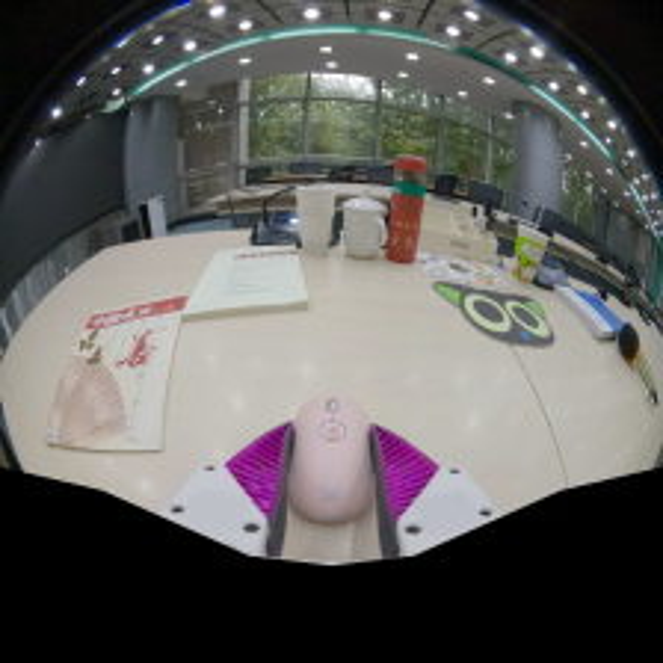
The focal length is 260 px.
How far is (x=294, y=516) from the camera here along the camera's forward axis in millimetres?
140

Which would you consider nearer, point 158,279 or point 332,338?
point 332,338

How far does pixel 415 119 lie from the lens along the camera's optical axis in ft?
11.799

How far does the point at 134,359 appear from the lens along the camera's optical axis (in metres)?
0.248

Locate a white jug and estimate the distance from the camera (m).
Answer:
(359,226), 0.462 m

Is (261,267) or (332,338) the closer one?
(332,338)

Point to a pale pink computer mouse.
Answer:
(327, 460)

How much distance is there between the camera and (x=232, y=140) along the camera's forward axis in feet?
12.215

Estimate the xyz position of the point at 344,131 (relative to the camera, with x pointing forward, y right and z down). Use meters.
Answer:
(3.882, 0.247, -3.828)

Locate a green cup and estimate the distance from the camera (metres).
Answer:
(531, 256), 0.426 metres

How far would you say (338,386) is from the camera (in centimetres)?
24.1

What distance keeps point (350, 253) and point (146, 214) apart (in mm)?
4271

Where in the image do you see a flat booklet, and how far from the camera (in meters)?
(253, 282), 0.389 meters

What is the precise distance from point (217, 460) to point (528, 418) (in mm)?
297

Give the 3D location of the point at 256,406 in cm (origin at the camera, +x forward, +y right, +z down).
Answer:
(21.7, -6.8, 6.8)

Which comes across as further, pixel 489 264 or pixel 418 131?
pixel 418 131

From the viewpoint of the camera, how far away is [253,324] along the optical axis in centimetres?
31.8

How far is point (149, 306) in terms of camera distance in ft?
1.139

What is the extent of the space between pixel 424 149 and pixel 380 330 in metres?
5.480

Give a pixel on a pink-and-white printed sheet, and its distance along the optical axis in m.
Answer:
(113,380), 0.217 m

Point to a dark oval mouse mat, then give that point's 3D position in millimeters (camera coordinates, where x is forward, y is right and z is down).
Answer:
(498, 309), at (373, 283, -36)

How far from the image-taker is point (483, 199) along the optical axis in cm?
251.6

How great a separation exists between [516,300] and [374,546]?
480 millimetres
